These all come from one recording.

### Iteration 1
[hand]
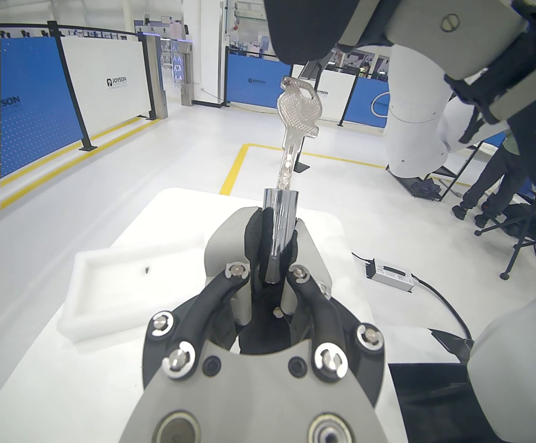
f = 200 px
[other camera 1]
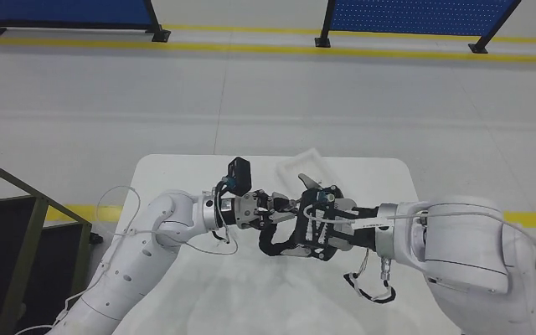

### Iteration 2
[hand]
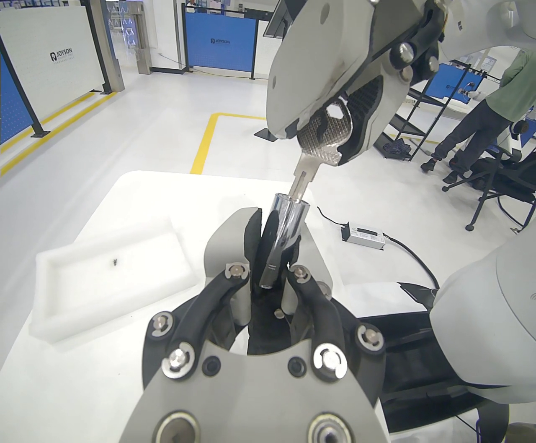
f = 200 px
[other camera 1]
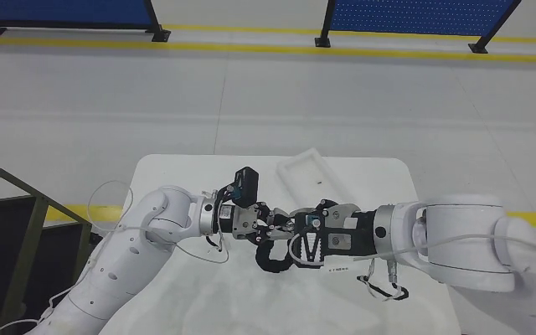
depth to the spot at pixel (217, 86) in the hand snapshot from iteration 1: 4.5 m
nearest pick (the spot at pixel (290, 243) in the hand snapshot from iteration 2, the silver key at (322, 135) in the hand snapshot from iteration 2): the silver key at (322, 135) in the hand snapshot from iteration 2
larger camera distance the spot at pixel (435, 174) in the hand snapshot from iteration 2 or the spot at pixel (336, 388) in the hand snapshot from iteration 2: the spot at pixel (435, 174) in the hand snapshot from iteration 2
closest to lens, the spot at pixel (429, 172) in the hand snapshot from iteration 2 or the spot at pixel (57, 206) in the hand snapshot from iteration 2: the spot at pixel (57, 206) in the hand snapshot from iteration 2
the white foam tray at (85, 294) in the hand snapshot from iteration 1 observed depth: 0.3 m
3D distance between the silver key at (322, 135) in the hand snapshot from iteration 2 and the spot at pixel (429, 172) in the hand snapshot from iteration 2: 3.1 m
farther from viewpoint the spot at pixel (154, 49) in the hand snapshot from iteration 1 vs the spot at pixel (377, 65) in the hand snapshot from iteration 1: the spot at pixel (377, 65) in the hand snapshot from iteration 1
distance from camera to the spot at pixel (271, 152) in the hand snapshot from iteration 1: 2.9 m
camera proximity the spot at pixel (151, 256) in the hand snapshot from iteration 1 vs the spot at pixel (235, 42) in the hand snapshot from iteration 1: the spot at pixel (151, 256) in the hand snapshot from iteration 1
